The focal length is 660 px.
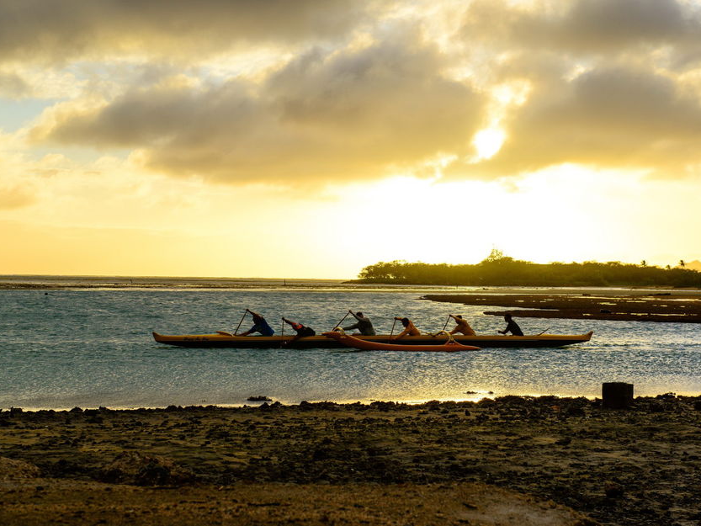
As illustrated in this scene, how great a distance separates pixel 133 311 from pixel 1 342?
27239mm

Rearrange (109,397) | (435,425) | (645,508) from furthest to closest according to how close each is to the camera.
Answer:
(109,397) > (435,425) > (645,508)

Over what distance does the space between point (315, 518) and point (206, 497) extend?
4.45 ft

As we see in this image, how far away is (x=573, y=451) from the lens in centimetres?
928

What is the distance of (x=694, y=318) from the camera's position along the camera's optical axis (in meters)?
46.4

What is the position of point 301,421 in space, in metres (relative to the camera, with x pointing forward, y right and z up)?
(11.67, -0.86, -2.79)

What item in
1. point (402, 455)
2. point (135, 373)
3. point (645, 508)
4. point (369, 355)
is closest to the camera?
point (645, 508)

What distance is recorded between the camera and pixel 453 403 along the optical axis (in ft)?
45.7

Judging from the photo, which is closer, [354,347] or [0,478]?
[0,478]

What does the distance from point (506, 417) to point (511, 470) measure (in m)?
3.83

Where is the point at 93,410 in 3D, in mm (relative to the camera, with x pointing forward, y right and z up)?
(13058, -5002, -2877)

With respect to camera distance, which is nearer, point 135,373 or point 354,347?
point 135,373

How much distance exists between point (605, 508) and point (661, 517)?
540mm

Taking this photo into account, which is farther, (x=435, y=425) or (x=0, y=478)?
(x=435, y=425)

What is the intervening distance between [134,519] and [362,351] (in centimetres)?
2138

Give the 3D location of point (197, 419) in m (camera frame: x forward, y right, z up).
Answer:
(11.78, -2.71, -2.77)

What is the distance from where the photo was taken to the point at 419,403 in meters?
14.3

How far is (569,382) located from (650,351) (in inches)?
404

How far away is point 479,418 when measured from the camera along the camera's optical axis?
11658mm

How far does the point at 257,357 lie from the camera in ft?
82.1

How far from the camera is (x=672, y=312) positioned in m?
52.9

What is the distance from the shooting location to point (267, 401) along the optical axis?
597 inches

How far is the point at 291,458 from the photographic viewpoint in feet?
29.0
